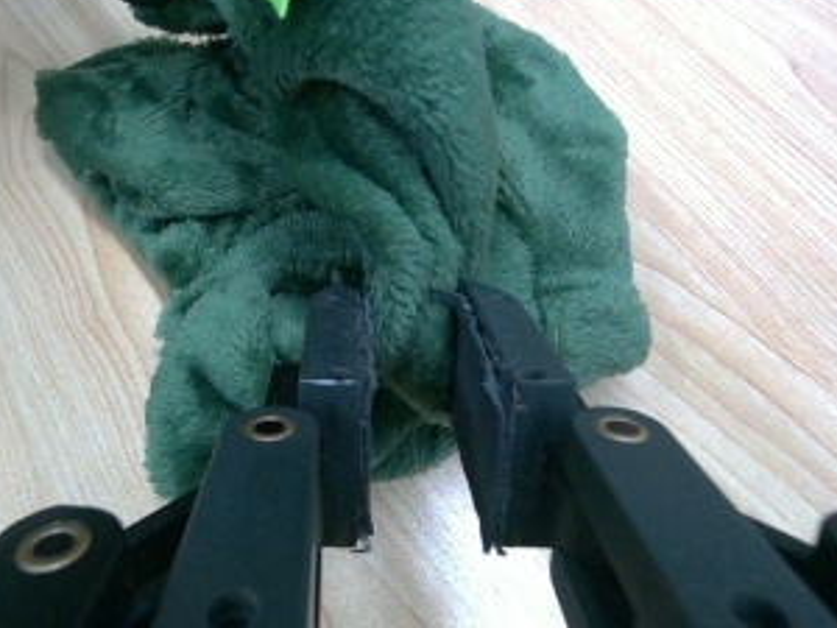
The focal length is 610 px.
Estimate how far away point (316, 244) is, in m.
0.13
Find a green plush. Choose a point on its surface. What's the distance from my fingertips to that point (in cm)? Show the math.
Where the fingertips would meet: at (403, 339), depth ≈ 11.2 cm
Green plush: at (372, 143), depth ≈ 10.0 cm
Ahead = object depth - fingertip depth = 10.0 - 11.2 = -1.2 cm
Right of the fingertips ≈ -0.6 cm
Down from the fingertips ≈ -3.3 cm
Distance = sqrt(ahead^2 + right^2 + down^2) = sqrt((-1.2)^2 + (-0.6)^2 + (-3.3)^2) = 3.6 cm
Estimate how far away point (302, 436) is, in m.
0.07
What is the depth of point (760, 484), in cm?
14.7
